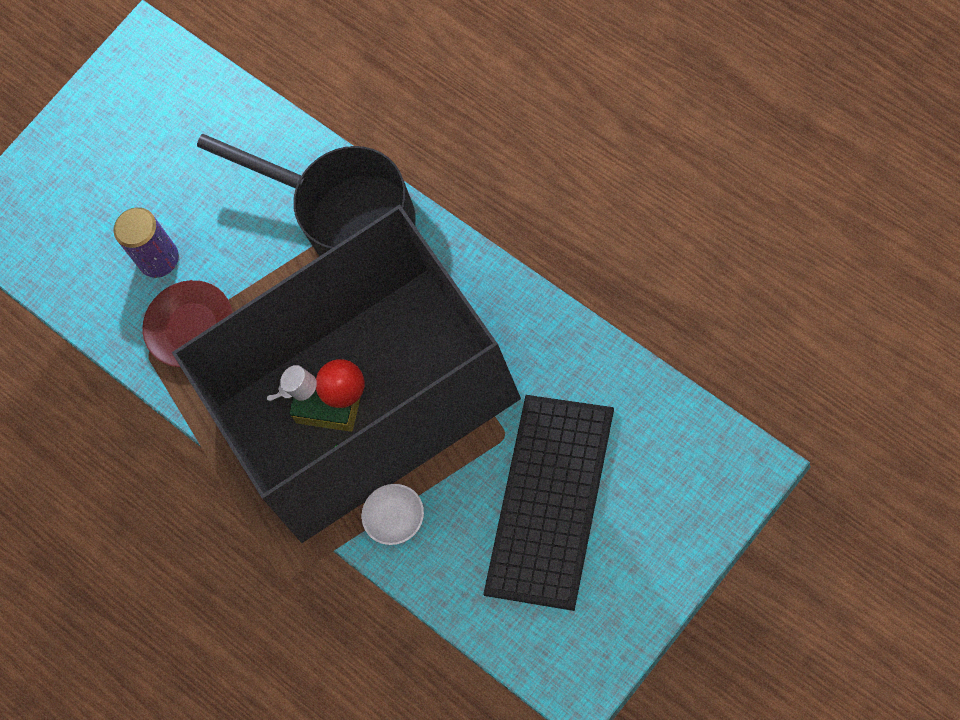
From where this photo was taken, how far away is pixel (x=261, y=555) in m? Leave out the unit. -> 3.74
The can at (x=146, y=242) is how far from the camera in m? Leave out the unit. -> 3.06
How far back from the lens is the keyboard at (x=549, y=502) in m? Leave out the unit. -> 2.92
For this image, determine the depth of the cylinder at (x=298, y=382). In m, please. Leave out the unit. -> 2.93
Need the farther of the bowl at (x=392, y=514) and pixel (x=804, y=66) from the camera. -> pixel (x=804, y=66)
